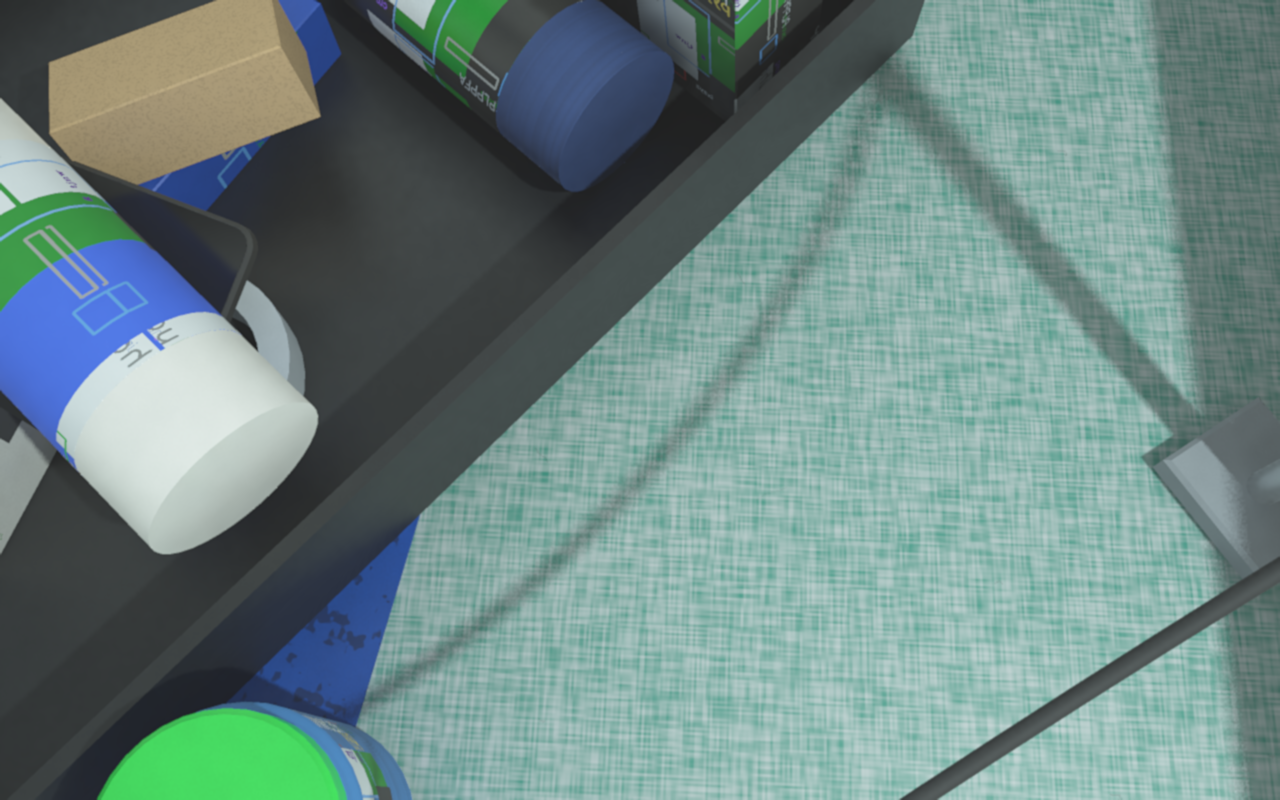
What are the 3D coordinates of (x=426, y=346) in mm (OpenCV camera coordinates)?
(-99, -25, 533)

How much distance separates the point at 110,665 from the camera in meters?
0.486

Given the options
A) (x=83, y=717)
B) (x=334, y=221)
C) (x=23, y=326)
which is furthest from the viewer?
(x=334, y=221)

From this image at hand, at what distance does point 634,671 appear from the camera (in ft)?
1.604

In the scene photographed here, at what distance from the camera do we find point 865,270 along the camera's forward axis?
0.550 metres

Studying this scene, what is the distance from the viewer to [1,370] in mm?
411

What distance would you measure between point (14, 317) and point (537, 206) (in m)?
0.237

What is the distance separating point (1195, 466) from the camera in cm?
50.2

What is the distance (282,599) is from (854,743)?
239 millimetres

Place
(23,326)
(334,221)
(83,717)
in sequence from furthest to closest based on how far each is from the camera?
(334,221)
(83,717)
(23,326)

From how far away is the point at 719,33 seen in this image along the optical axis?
19.72 inches

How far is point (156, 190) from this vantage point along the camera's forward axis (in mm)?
516

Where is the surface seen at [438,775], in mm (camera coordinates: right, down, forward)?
(-83, 155, 476)

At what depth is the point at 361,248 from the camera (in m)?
0.550

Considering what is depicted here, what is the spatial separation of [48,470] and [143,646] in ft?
0.308

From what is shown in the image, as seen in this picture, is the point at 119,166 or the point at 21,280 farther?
the point at 119,166

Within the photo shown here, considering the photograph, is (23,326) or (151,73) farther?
(151,73)

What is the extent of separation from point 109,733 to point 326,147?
11.46 inches

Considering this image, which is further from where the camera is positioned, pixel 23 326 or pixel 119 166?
pixel 119 166

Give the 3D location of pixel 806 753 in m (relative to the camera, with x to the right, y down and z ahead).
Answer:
(0.069, 0.146, 0.478)

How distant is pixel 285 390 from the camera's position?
1.381 ft

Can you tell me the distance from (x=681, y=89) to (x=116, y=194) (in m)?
0.267

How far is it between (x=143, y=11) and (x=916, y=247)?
411mm
